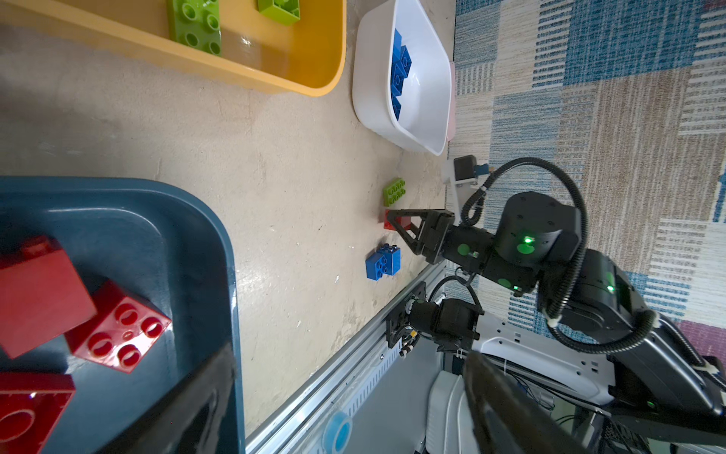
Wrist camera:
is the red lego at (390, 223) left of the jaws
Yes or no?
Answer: No.
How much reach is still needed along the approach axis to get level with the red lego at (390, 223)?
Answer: ~13.2 in.
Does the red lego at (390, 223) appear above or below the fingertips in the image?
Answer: Above.
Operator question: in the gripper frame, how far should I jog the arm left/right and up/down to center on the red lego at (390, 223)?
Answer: 2.6 in to the right, 4.6 in down.
